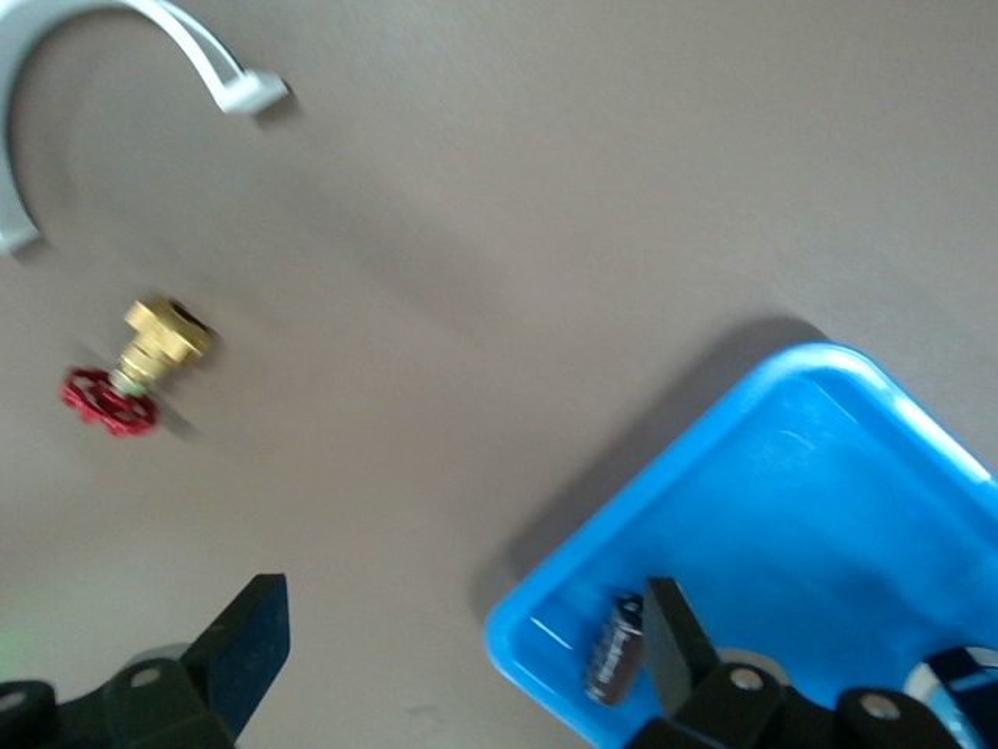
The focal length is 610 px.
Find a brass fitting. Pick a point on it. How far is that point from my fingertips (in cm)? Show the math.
Where the fingertips would meet: pixel (465, 609), depth ≈ 16.4 cm
Brass fitting: pixel (172, 339), depth ≈ 32.4 cm
Forward = object depth - fingertip depth = 32.4 - 16.4 = 16.0 cm
Right of the fingertips ≈ -16.8 cm
Down from the fingertips ≈ -8.5 cm
Straight-line distance = √(forward² + right² + down²) = √(16.0² + (-16.8)² + (-8.5)²) = 24.7 cm
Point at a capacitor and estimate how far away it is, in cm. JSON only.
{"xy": [618, 654], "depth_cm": 34.0}
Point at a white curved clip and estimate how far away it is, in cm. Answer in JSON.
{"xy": [237, 89], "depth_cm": 28.0}
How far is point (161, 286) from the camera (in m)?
0.34
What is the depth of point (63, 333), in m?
0.36
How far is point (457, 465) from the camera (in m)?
0.35
